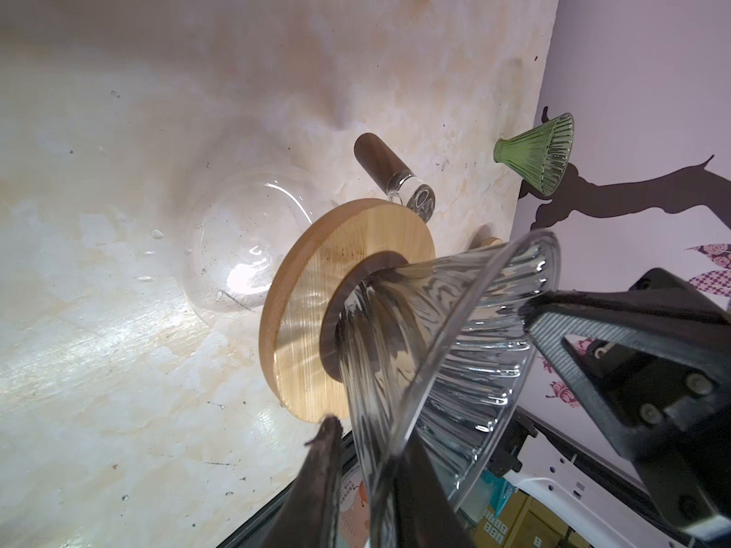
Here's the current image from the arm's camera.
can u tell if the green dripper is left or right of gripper Right.
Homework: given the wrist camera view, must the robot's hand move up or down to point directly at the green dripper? Up.
